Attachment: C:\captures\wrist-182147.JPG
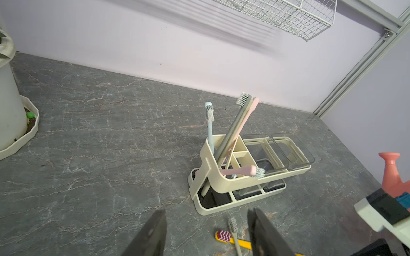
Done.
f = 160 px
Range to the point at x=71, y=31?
around 435mm
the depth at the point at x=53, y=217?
around 227mm
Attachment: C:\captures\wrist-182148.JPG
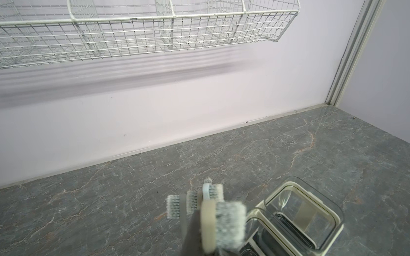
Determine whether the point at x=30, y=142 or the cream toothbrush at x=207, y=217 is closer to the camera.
the cream toothbrush at x=207, y=217
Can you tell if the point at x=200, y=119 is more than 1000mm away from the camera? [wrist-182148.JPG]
no
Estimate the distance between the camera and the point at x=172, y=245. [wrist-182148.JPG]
around 280mm
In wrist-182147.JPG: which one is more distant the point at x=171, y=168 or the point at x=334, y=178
the point at x=334, y=178
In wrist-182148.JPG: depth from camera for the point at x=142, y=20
around 205mm
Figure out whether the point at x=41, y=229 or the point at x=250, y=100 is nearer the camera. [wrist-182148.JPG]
the point at x=41, y=229
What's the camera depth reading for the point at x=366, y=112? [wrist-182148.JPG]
around 586mm
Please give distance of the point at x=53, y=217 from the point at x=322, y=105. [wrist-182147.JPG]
around 1004mm
